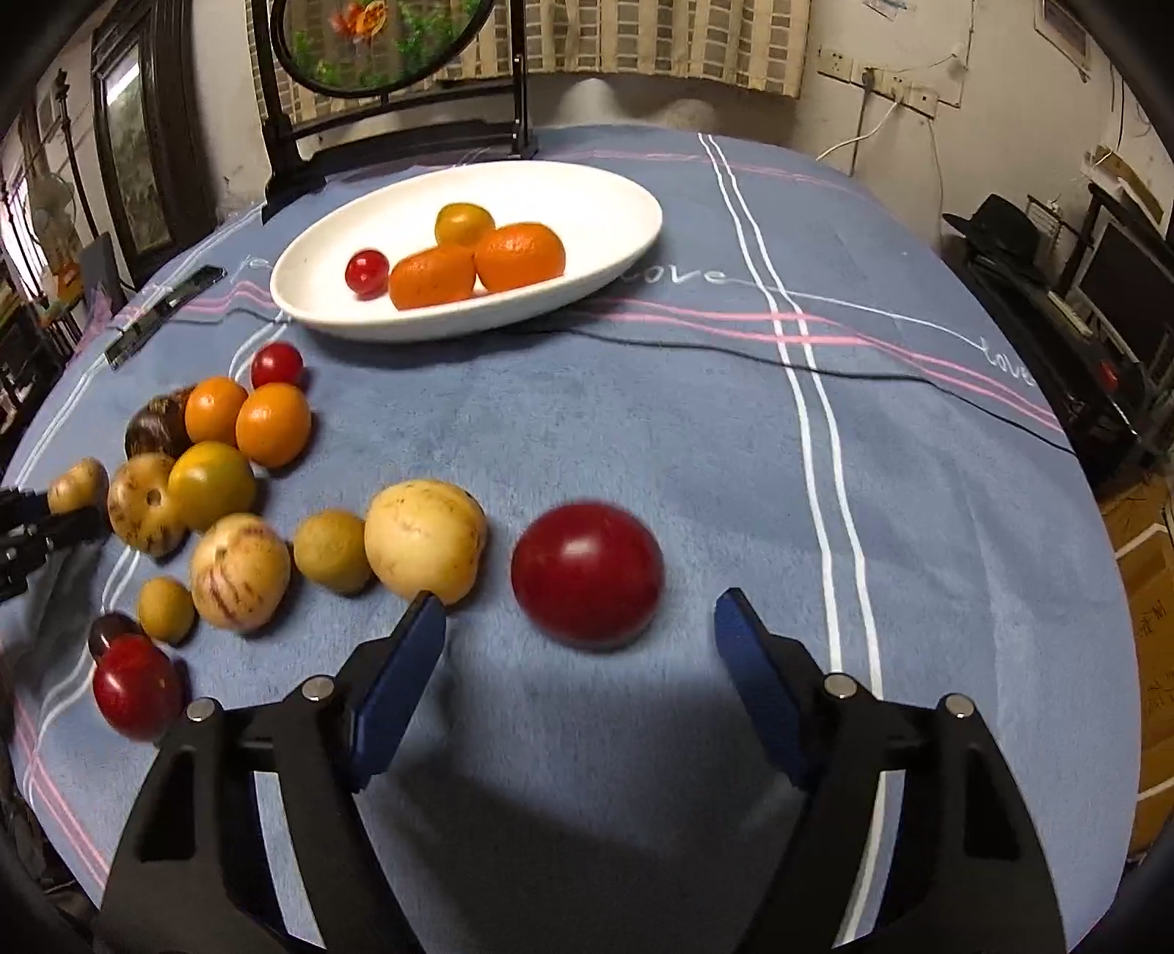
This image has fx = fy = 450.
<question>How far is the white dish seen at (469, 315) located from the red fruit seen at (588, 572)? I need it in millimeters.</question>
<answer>127 millimeters</answer>
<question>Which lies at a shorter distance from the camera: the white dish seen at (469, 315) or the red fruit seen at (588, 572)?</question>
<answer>The red fruit</answer>
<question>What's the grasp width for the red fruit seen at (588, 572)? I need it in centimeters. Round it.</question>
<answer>4 centimeters</answer>
